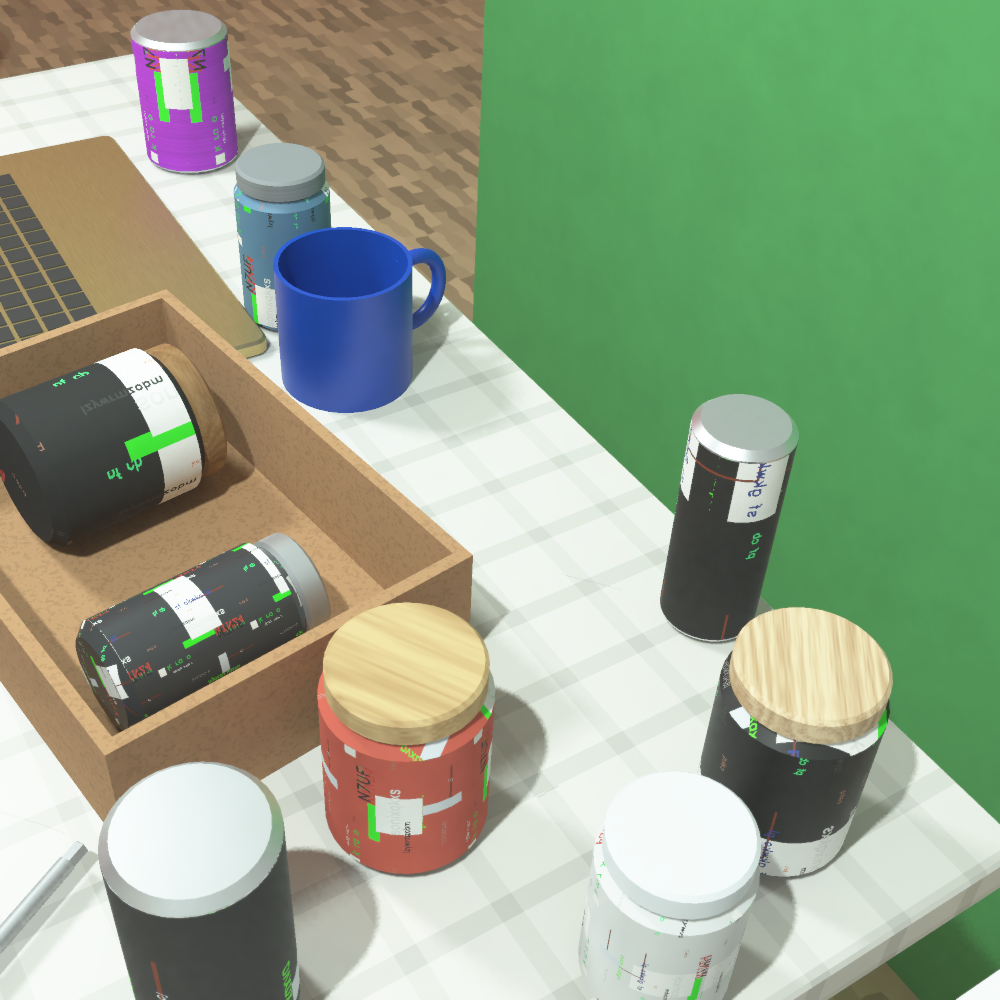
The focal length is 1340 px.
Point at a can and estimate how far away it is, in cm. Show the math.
Position in the image: (726, 514)
Opposite edges: (676, 507), (776, 527)
Size in the image = √((776 − 676)² + (527 − 507)²) = 102 px
True size ≈ 5.1 cm
Depth = focal length × true size ÷ size in the image = 1340 × 5.1 ÷ 102 = 67.0 cm
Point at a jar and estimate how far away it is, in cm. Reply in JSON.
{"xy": [275, 215], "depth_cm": 86.7}
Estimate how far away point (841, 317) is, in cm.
114.1
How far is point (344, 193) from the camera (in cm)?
257.1
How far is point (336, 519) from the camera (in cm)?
75.7
